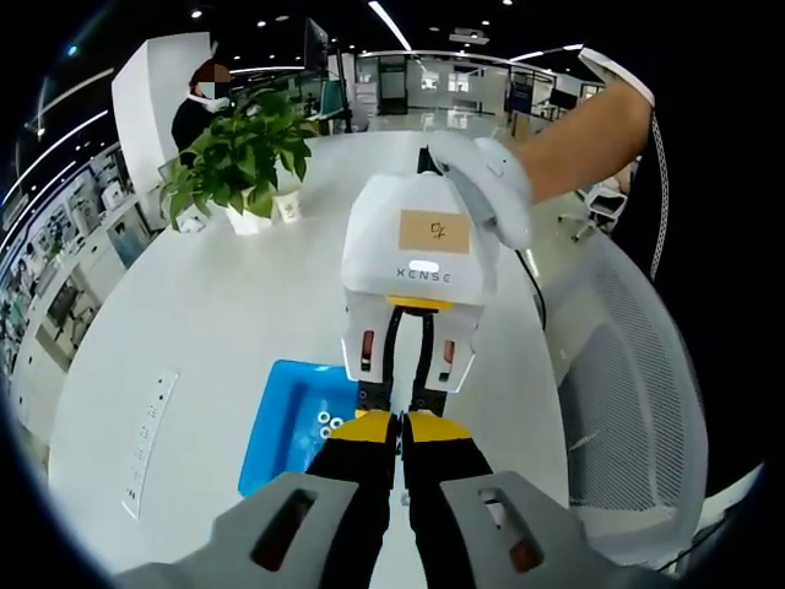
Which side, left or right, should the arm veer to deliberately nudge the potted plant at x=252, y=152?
Left.
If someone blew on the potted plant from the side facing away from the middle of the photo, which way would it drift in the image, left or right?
Right.
